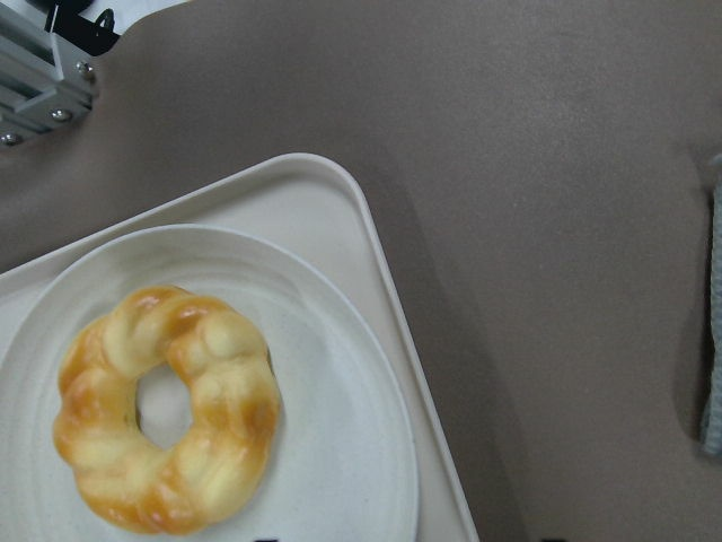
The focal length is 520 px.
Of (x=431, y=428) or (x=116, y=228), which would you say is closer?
(x=431, y=428)

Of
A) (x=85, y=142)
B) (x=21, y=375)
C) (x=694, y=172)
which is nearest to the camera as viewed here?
(x=694, y=172)

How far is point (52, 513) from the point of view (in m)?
0.242

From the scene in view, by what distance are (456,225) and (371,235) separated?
1.42 inches

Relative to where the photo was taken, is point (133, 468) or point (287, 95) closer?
point (133, 468)

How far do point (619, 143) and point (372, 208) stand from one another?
0.339 feet

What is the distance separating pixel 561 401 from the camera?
0.668 ft

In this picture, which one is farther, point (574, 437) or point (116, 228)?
point (116, 228)

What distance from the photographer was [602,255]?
0.205 meters

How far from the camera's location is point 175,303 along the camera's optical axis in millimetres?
223

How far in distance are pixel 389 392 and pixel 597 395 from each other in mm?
81

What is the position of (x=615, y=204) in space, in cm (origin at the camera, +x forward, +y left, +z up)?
(20.6, -10.0, 2.5)

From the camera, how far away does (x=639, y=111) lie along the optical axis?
8.14 inches

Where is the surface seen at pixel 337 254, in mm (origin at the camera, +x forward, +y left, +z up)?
(232, 11, 7)

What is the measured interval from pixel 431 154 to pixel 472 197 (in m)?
0.026

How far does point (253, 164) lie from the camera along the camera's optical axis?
0.815 feet

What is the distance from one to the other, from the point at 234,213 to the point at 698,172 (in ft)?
0.643

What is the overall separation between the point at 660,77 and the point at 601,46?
2.6 cm

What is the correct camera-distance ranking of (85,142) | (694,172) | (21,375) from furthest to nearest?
1. (85,142)
2. (21,375)
3. (694,172)

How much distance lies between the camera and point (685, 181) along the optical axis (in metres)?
0.200

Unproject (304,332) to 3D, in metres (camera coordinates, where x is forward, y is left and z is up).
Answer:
(0.230, 0.026, -0.028)

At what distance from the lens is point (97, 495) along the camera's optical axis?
217 mm

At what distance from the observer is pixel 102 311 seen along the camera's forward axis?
0.820 feet
